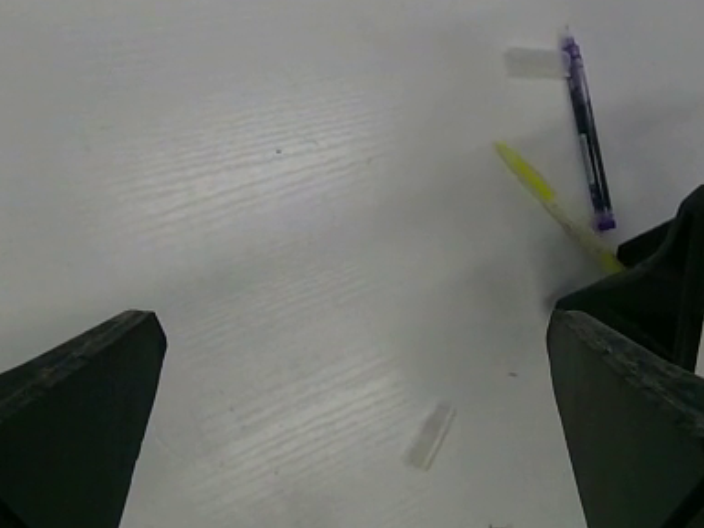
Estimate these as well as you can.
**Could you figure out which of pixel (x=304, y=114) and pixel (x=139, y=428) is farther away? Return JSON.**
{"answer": "pixel (x=304, y=114)"}

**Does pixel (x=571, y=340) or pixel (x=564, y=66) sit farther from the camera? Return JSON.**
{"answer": "pixel (x=564, y=66)"}

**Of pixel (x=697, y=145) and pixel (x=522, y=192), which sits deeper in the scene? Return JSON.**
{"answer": "pixel (x=697, y=145)"}

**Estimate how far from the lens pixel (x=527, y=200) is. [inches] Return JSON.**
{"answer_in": 15.4}

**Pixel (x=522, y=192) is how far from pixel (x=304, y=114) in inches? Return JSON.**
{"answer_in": 5.2}

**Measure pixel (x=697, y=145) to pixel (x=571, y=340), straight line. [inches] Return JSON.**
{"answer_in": 15.3}

